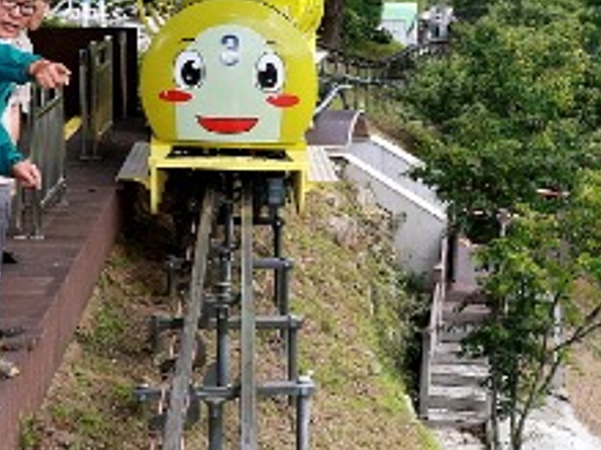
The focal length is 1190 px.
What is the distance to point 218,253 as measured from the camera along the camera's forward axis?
28.7 ft

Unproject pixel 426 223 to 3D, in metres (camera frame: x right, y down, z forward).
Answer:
(1.97, -0.03, 18.57)

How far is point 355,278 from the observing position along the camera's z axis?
13.9 metres

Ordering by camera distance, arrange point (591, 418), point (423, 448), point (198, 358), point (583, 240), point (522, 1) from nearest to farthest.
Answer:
point (198, 358) < point (423, 448) < point (583, 240) < point (591, 418) < point (522, 1)

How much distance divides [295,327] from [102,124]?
390 centimetres

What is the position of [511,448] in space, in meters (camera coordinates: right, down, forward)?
(2.59, 2.72, 14.80)

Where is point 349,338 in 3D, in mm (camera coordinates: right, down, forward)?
(486, 1102, 11781)

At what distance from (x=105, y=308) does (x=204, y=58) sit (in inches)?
72.9

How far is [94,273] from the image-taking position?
830 centimetres

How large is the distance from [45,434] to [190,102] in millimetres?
2690

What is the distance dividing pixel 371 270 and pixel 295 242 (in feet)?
8.86

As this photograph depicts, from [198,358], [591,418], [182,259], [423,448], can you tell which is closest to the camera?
[198,358]

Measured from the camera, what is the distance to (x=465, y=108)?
15651 mm

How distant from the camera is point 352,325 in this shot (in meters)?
12.3

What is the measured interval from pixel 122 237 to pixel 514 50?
26.9ft

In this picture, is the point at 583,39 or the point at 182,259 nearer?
the point at 182,259

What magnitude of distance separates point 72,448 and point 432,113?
38.0 ft

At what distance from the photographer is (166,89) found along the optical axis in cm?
803

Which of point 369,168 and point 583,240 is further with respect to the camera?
point 369,168

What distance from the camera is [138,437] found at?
6.81 m

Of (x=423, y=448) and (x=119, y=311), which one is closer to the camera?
(x=119, y=311)

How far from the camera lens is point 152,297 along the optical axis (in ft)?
29.5

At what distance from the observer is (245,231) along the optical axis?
8.00 metres
